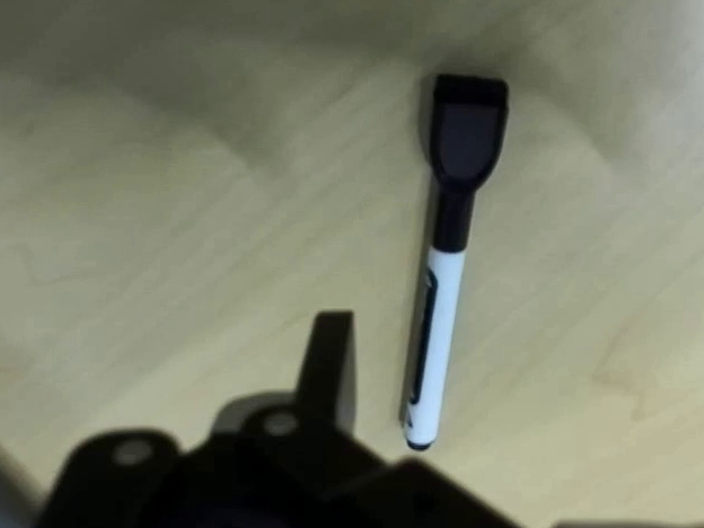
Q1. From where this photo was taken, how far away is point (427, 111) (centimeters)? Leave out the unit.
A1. 20.7

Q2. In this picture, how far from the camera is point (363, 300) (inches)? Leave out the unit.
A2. 9.4

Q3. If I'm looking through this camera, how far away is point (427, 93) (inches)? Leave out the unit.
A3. 8.1

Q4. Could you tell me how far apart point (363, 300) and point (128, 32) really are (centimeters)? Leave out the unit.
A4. 9.5

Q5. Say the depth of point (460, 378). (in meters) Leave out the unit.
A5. 0.256

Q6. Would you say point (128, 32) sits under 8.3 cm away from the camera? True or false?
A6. false

